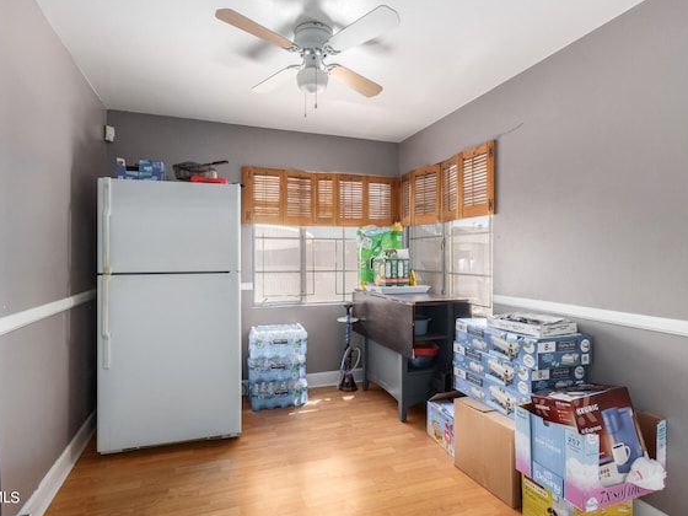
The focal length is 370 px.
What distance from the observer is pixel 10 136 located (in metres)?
1.48

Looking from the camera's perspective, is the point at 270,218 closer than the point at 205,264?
No

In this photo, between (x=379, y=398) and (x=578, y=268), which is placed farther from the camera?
(x=379, y=398)

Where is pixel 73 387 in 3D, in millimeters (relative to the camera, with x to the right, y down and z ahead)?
(-1664, 796, 2208)

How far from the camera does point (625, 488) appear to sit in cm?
159

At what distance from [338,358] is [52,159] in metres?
2.76

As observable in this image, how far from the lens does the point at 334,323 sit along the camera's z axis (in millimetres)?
3688

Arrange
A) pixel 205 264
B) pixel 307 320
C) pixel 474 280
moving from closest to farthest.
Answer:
pixel 205 264 < pixel 474 280 < pixel 307 320

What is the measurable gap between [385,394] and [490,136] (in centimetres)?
228

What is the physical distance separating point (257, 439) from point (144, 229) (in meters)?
1.59

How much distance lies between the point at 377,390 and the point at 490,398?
4.67ft

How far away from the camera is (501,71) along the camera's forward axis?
247cm

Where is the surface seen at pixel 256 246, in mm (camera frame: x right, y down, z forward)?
(-830, -108, 3464)

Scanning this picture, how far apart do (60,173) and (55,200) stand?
0.18 m

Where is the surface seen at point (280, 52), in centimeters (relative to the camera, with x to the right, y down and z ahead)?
(-38, -122, 220)

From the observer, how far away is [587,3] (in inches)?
71.4

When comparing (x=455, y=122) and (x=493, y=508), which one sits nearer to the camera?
(x=493, y=508)

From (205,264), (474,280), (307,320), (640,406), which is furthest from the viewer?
(307,320)

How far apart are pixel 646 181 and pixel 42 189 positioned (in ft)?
9.55

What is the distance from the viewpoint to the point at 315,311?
3622mm

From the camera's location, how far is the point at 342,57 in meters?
2.27

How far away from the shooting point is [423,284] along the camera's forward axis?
12.1 ft

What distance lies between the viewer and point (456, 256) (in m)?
3.22
